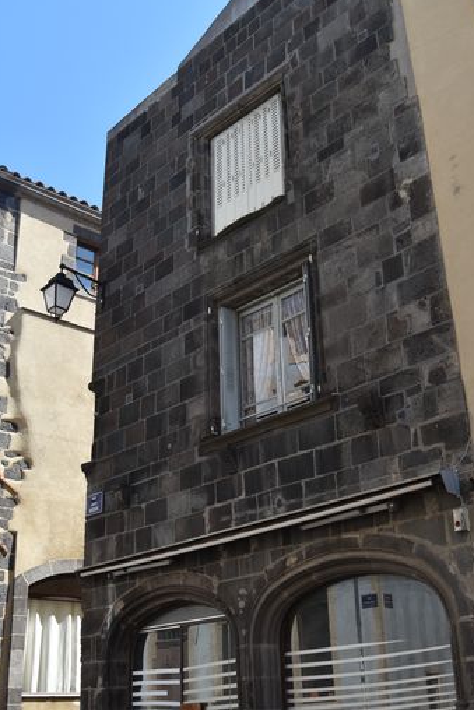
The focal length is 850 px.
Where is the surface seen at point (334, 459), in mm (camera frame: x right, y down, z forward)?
(881, 937, 7572)

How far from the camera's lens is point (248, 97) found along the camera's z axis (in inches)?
404

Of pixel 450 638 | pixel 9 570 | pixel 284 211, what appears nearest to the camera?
pixel 450 638

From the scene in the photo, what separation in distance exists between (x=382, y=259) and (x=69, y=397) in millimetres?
8273

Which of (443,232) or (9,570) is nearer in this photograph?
(443,232)

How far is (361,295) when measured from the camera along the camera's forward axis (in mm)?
7931

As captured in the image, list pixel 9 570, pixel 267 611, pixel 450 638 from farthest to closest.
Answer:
pixel 9 570, pixel 267 611, pixel 450 638

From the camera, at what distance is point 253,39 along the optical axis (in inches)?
412

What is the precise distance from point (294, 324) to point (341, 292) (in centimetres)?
85

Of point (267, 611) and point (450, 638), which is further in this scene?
point (267, 611)

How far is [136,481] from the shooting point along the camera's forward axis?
9.69 meters

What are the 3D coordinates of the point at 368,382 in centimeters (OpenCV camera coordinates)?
(118, 24, 756)

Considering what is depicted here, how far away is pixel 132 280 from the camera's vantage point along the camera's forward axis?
1100 centimetres

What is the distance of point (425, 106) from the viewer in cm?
795

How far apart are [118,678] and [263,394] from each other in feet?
11.6

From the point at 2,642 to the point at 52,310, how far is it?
5.35 meters

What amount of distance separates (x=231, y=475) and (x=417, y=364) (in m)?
2.38

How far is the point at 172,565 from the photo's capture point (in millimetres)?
8849

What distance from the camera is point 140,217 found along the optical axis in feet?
37.0

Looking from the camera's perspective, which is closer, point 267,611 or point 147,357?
point 267,611

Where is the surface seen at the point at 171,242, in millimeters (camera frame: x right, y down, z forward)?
(-806, -1381, 10612)

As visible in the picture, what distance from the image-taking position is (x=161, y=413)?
382 inches

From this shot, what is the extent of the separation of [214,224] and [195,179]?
2.59 feet
